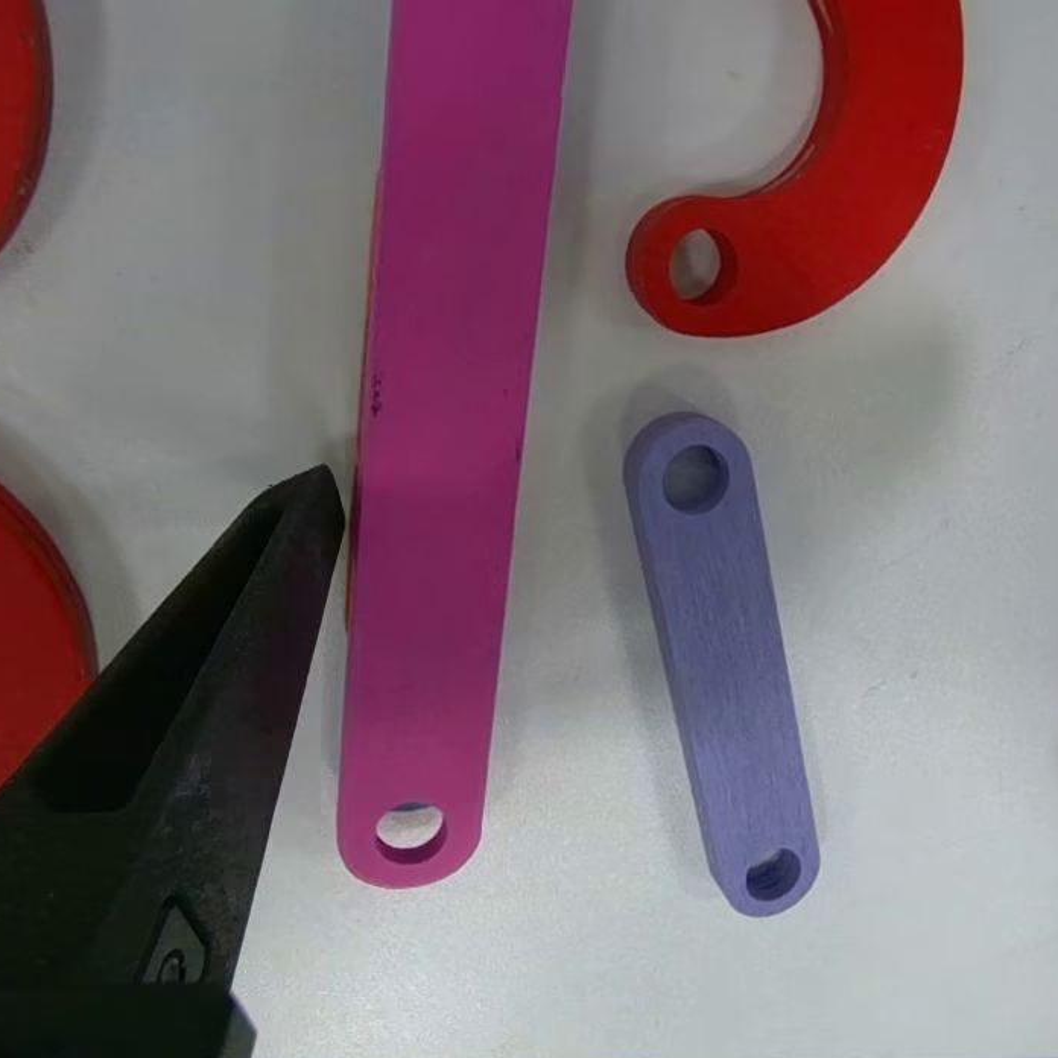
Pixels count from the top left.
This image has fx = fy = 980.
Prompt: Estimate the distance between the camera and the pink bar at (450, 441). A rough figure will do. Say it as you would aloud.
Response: twelve centimetres

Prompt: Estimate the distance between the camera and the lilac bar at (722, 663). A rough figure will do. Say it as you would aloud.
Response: fifteen centimetres

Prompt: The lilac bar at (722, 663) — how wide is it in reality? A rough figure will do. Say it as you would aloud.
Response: two centimetres

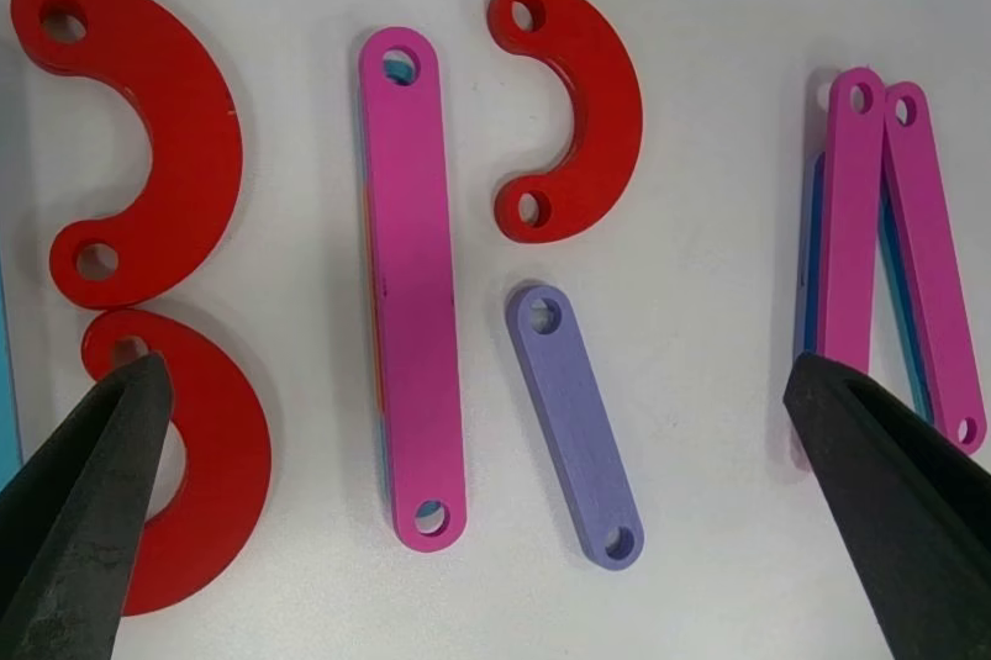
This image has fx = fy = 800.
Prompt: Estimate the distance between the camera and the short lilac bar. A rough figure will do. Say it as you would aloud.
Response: twenty-two centimetres

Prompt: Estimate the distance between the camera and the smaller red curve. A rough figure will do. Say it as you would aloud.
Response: twenty-two centimetres

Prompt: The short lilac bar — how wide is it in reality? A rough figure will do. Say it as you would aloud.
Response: two centimetres

